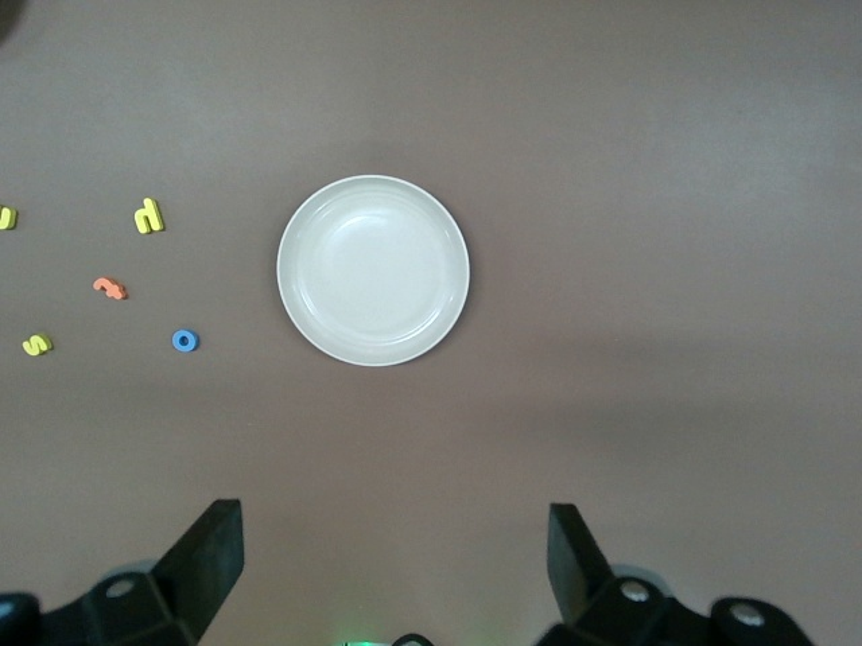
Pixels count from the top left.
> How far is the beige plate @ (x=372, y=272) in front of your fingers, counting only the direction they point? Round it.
about 0.41 metres
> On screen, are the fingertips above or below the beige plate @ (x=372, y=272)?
below
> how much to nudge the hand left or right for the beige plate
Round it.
0.05 metres to the left
